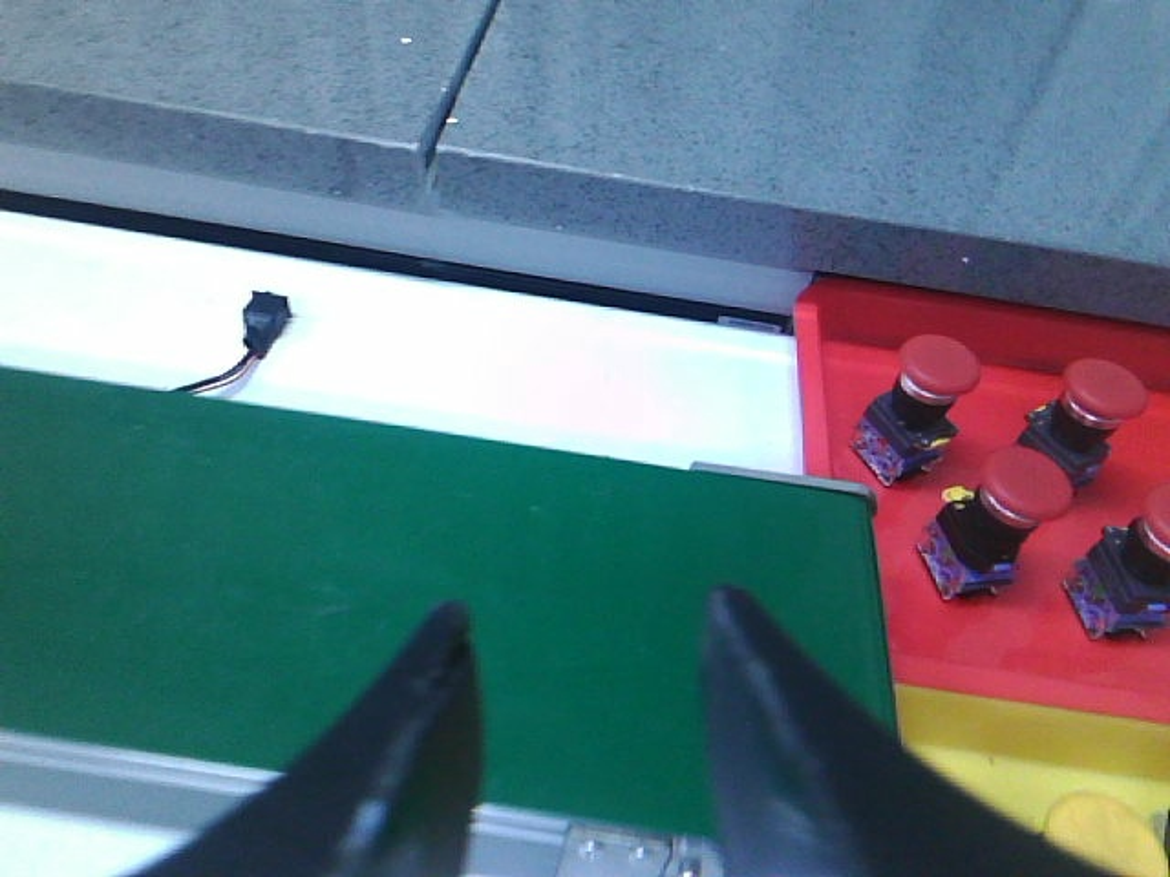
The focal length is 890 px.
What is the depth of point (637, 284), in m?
0.545
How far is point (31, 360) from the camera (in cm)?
47.6
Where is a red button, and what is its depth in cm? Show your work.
Pixel: (940, 366)
Endpoints: (902, 366), (978, 366)
Apparent span = 978 - 902 = 76 px
Physical span ≈ 3.5 cm
Distance from the camera = focal length * physical span / apparent span = 890 * 3.5 / 76 = 41.0 cm
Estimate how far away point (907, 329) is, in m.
0.526
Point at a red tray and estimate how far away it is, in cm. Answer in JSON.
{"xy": [1017, 644], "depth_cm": 41.2}
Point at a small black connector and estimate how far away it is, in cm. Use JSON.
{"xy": [265, 315], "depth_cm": 49.7}
